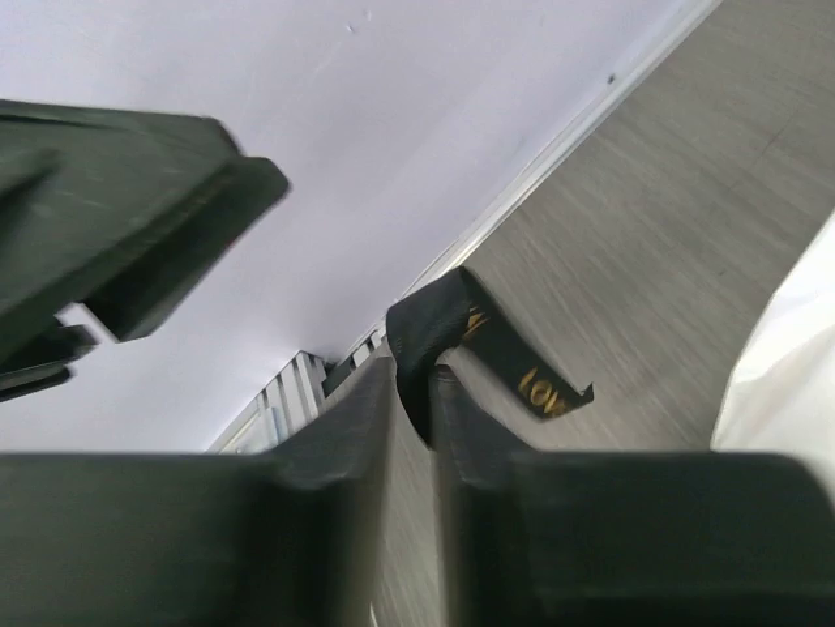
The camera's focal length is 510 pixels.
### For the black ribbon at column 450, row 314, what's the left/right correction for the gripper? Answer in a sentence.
I need to move sideways to line up with the black ribbon at column 450, row 314, and the move is 11 mm to the right.

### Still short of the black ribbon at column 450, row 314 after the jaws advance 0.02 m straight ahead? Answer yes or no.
No

